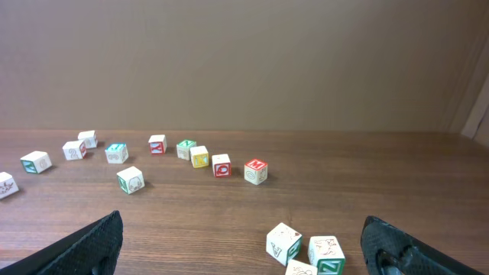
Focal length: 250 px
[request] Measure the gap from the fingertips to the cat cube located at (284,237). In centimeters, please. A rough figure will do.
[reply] Estimated at 22 centimeters.
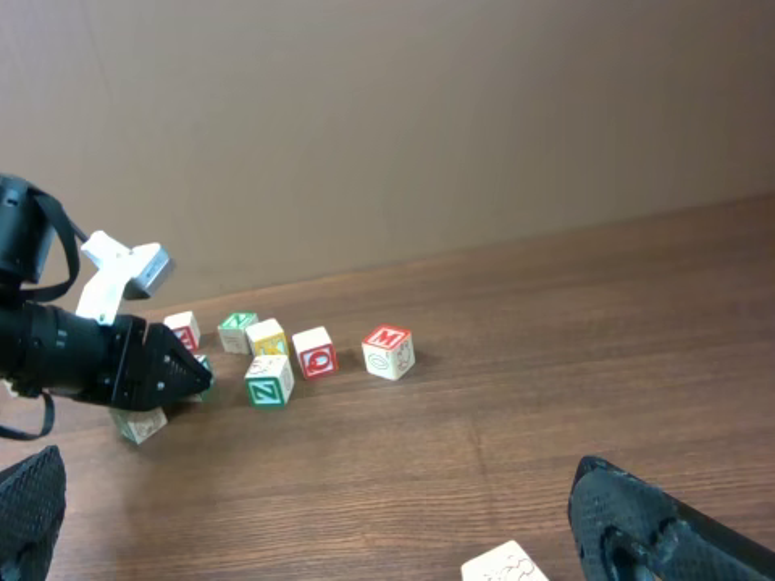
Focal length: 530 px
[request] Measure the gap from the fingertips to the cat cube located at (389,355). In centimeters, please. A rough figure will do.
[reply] Estimated at 33 centimeters.
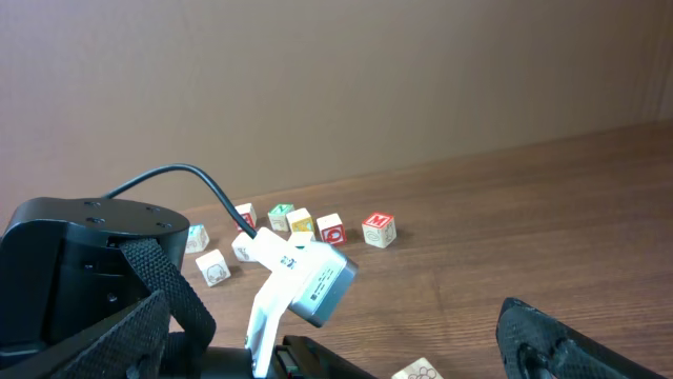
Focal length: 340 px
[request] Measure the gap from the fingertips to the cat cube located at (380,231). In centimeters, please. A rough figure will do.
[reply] Estimated at 33 centimeters.
